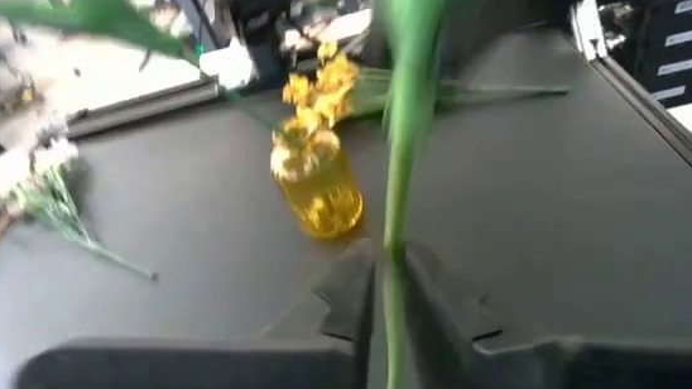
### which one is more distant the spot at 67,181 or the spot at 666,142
spot at 67,181

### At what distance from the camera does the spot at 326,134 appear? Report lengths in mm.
320

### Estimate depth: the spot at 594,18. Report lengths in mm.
429

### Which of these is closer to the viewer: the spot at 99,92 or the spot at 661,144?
spot at 661,144

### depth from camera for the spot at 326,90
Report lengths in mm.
472

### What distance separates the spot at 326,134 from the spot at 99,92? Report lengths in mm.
3437

